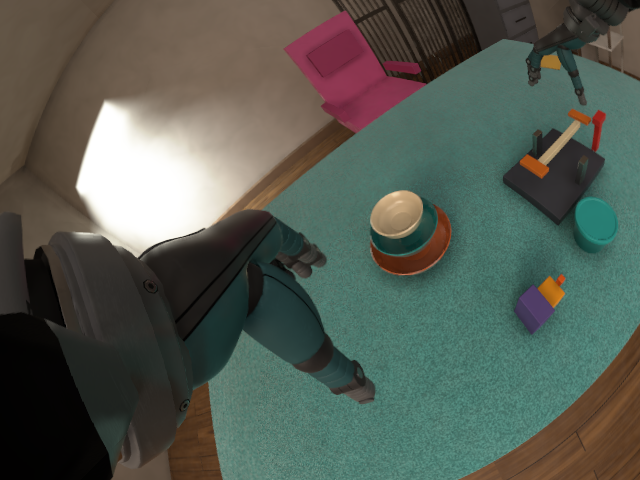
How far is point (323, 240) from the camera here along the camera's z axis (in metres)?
0.745

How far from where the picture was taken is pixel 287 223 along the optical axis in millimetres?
904

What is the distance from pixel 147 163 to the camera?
91.67 inches

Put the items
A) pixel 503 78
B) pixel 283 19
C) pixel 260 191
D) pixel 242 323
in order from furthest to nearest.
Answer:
1. pixel 260 191
2. pixel 283 19
3. pixel 503 78
4. pixel 242 323

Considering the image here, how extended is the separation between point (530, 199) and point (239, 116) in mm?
2703

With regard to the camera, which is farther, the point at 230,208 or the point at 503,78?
the point at 230,208

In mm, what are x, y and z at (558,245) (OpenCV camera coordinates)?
(479, 11, 338)

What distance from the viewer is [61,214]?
1949 mm

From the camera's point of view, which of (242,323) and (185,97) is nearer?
(242,323)

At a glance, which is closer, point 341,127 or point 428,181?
point 428,181

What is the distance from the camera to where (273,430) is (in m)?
0.482

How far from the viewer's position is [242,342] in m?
0.709

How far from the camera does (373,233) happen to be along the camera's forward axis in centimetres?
53.0

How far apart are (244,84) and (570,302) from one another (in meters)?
2.867

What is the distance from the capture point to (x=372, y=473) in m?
0.319

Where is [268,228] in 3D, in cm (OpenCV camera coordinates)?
(-2.5, -0.6, 12.0)

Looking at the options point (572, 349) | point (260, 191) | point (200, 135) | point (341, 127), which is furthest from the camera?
point (260, 191)

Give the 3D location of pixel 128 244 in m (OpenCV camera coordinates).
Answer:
(-2.748, 0.065, 2.845)

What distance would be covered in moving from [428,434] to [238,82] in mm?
2897

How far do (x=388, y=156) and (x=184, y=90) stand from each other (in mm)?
2411

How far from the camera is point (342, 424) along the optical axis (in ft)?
1.362

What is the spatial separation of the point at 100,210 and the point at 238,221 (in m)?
3.700

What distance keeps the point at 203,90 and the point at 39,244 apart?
8.452 ft
